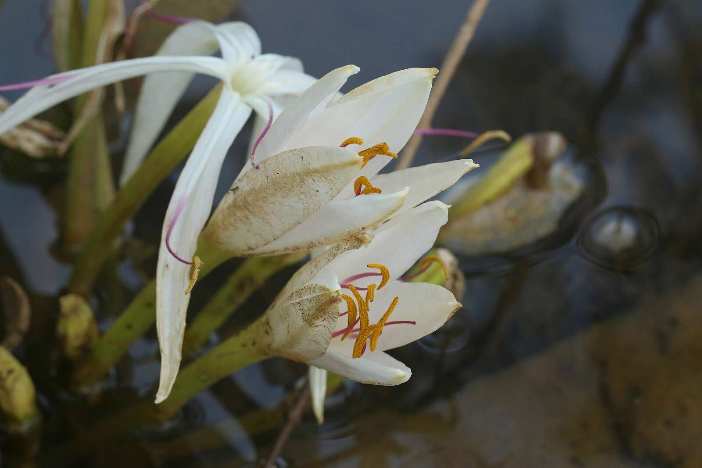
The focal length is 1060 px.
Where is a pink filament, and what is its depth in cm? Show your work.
Pixel: (446, 133)
Endpoints: (414, 130), (479, 134)
Span in the image = sqrt((479 - 414)**2 + (134 - 130)**2) = 65 px
True span ~ 1.8 cm
Distance = focal length * true span / span in the image = 1060 * 1.8 / 65 = 29.4 cm
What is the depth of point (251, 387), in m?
0.34
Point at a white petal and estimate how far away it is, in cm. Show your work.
Pixel: (189, 229)
Endpoints: (156, 401), (225, 87)
Span in the image = sqrt((225 - 156)**2 + (401 - 87)**2) = 321 px
True span ~ 7.8 cm
Distance = focal length * true span / span in the image = 1060 * 7.8 / 321 = 25.8 cm
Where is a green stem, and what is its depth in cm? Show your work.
Pixel: (140, 191)
Endpoints: (68, 287), (220, 85)
Span in the image = sqrt((220 - 68)**2 + (287 - 85)**2) = 253 px
True span ~ 7.2 cm
Distance = focal length * true span / span in the image = 1060 * 7.2 / 253 = 30.2 cm
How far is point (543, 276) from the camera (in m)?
0.38
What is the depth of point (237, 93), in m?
0.28
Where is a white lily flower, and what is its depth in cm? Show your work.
Pixel: (311, 186)
Endpoints: (156, 315), (435, 71)
Span in the image = sqrt((435 - 156)**2 + (315 - 71)**2) = 371 px
True span ~ 8.7 cm
Distance = focal length * true span / span in the image = 1060 * 8.7 / 371 = 24.9 cm
